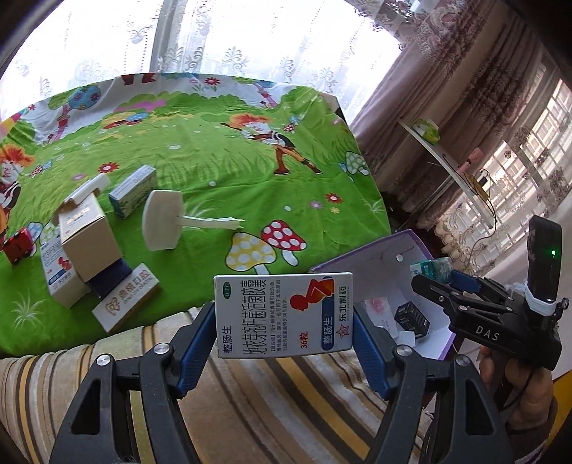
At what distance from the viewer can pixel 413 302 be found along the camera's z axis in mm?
448

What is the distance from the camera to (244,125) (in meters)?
0.452

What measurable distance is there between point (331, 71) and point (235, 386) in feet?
3.340

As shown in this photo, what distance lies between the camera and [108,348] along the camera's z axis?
123 mm

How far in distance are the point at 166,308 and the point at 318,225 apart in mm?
242

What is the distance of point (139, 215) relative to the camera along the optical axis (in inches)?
9.51

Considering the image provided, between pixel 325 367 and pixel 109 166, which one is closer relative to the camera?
pixel 325 367

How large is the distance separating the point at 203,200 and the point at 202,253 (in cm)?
8.6

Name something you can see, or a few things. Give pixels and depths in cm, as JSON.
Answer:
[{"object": "white medicine box", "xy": [284, 316], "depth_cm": 9.3}, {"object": "striped cushion", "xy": [250, 386], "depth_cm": 11.9}]

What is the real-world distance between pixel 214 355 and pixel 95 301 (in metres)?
0.155

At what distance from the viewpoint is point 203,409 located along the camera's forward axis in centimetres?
9.9

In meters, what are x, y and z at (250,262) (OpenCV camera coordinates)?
(-0.038, 0.018, 0.263)

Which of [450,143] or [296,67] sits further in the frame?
[450,143]

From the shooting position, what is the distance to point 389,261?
49.0 cm

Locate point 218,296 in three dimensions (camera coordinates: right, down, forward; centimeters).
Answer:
(-2.7, 2.1, 9.1)

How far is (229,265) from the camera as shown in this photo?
0.252 meters

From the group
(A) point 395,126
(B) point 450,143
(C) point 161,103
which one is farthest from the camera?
(B) point 450,143

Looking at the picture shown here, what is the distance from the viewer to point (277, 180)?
1.200 ft
